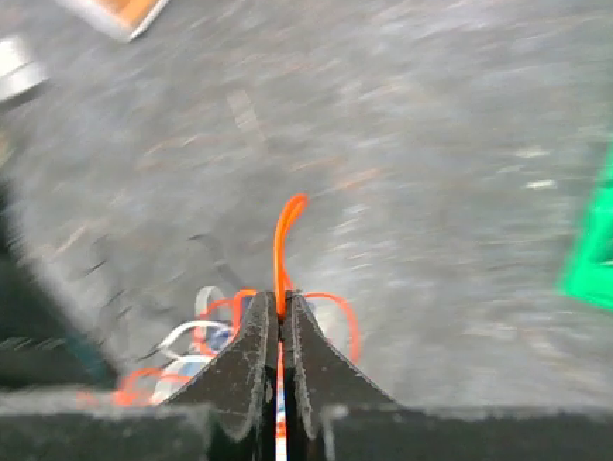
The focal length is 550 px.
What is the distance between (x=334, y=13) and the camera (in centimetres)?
46.5

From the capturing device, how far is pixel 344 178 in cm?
42.2

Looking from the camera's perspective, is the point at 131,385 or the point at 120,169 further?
the point at 120,169

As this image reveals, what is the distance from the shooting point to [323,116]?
441mm

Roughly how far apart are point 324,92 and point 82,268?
0.253 m

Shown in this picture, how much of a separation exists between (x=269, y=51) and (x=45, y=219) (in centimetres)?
25.0

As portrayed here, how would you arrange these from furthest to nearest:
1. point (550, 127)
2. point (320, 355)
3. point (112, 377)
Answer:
point (550, 127)
point (112, 377)
point (320, 355)

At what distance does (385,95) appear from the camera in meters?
0.432

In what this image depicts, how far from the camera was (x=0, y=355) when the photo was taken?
24.6 centimetres

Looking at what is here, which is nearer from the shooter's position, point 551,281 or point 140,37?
point 551,281

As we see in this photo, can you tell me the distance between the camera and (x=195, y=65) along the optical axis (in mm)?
489

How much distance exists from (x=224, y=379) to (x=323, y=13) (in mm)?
432

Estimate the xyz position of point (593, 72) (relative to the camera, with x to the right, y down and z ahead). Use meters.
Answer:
(0.202, -0.111, 0.393)

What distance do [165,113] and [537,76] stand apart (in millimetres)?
302

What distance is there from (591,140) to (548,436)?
1.306ft

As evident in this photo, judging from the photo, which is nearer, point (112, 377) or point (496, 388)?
point (112, 377)

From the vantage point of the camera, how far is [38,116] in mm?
526

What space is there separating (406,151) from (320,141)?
0.068 meters

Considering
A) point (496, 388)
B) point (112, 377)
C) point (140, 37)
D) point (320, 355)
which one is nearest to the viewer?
point (320, 355)

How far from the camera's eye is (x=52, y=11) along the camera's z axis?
0.558 metres

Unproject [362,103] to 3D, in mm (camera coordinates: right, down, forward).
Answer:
(44, -99, 435)

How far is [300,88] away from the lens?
45.4 cm

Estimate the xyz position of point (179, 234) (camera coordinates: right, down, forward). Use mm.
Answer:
(-104, 4, 448)
